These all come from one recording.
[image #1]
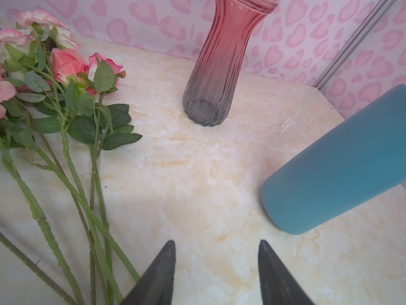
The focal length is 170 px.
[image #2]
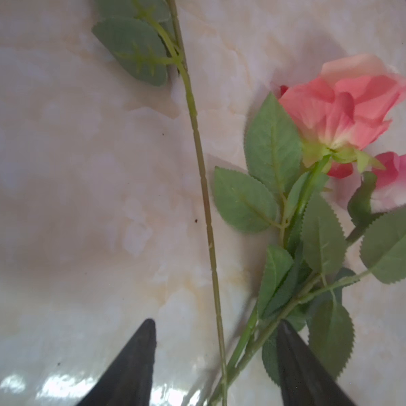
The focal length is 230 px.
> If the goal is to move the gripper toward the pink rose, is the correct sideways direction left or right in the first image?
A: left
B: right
A
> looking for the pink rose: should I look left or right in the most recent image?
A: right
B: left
A
